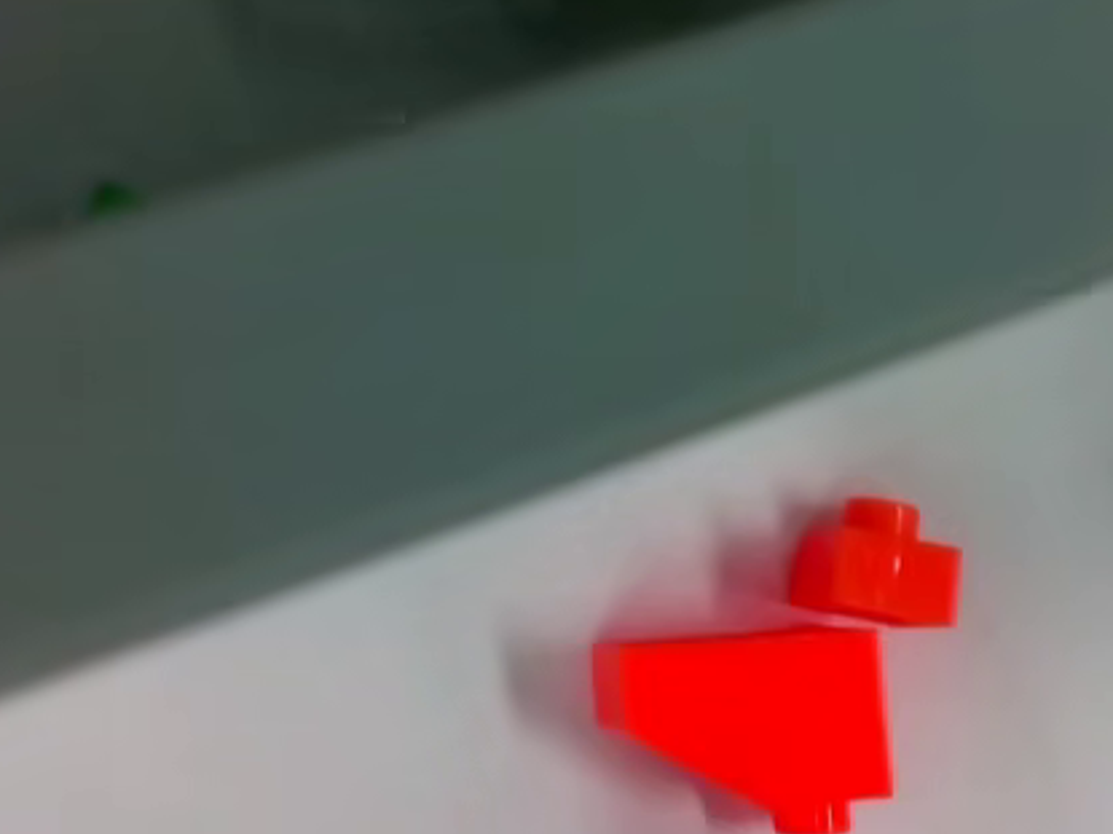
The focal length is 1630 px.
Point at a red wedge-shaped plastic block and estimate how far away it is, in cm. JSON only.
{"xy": [771, 714], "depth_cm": 18.7}
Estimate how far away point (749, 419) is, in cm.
20.6
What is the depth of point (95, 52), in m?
0.196
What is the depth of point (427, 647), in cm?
19.4
